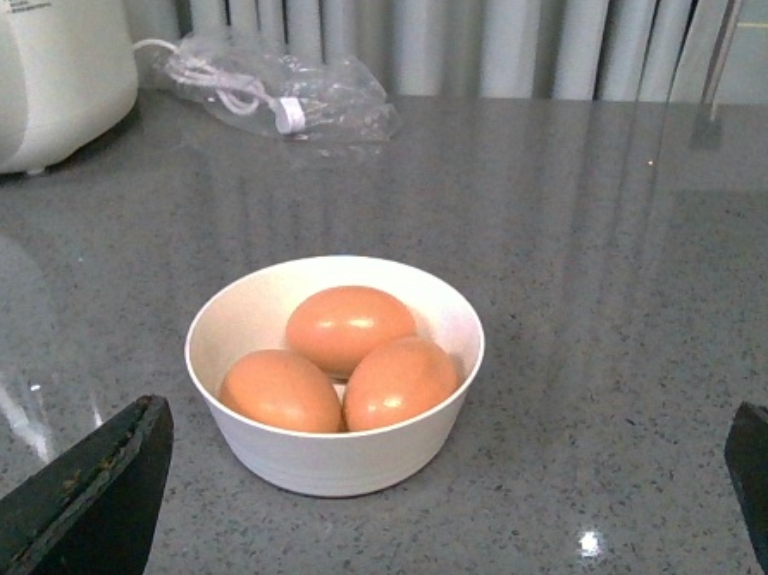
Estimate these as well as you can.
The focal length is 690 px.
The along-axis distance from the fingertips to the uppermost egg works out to 16.9 cm.
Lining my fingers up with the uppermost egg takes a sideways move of 2.6 cm to the left.
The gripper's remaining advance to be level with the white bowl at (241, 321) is 17.3 cm.
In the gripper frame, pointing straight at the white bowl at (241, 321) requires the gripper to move down.
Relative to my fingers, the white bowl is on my left.
